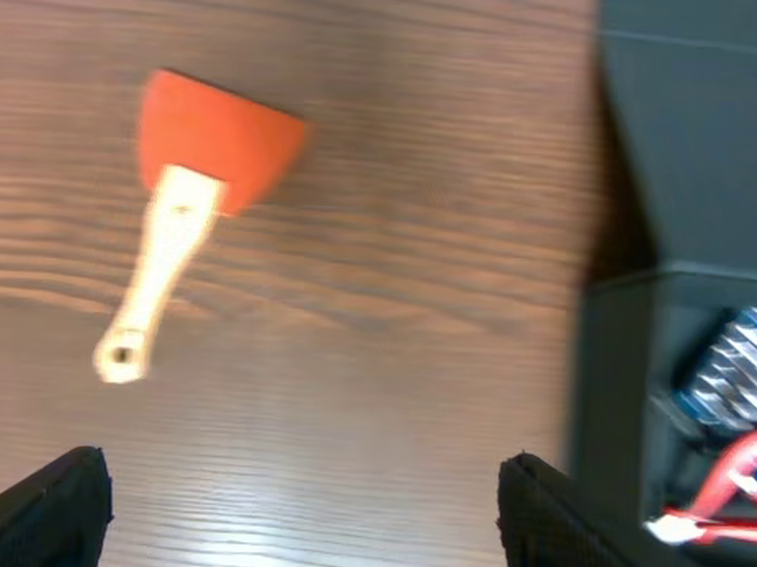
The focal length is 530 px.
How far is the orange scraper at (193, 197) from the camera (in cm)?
31.5
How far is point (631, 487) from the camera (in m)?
0.239
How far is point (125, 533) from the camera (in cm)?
30.2
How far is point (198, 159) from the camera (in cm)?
31.6
